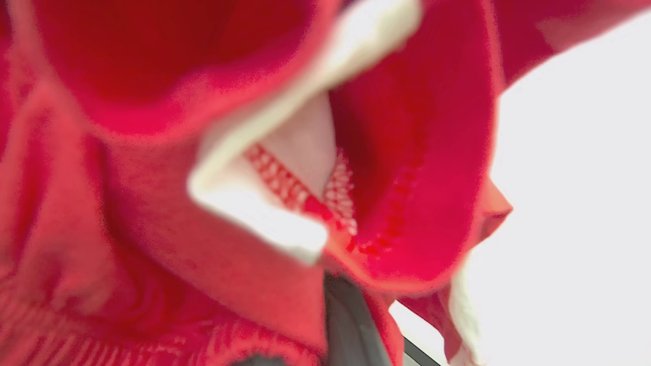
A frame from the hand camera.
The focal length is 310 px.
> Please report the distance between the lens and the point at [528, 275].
21.8 in
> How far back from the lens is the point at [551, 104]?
20.0 in
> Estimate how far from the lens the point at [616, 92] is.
17.7 in
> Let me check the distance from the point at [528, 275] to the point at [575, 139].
9.6 in
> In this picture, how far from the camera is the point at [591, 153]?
18.7 in
